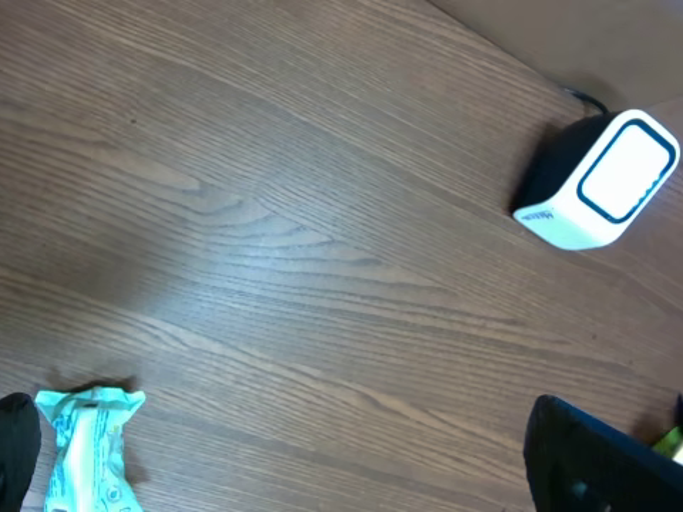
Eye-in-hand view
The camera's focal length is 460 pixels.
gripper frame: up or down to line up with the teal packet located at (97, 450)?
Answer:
down
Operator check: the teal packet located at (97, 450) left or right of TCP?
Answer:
left
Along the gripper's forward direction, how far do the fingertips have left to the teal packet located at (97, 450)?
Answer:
about 0.169 m
